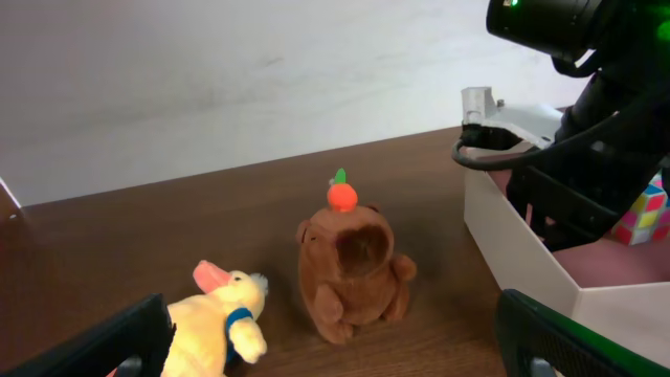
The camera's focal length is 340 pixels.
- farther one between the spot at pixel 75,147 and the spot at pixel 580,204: The spot at pixel 75,147.
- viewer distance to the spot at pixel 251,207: 49 cm.
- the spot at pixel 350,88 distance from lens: 58 cm.
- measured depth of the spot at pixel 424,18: 54 cm.
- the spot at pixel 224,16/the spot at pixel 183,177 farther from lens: The spot at pixel 183,177.
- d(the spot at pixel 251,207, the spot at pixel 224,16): 29 cm.
